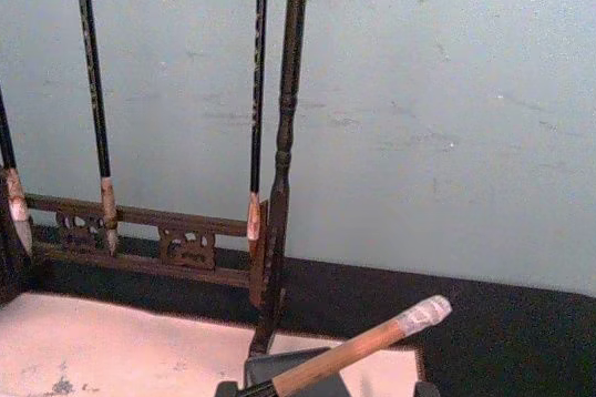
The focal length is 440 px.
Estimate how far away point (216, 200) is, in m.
0.525
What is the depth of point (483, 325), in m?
0.439
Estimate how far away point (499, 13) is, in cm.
40.2
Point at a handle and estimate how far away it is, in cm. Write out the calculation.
Pixel: (433, 309)
Endpoints: (275, 389), (449, 303)
Apparent size = √((449 - 275)² + (389 - 303)²) = 194 px
Real size ≈ 11.5 cm
Depth = focal length · real size / apparent size = 440 · 11.5 / 194 = 26.1 cm
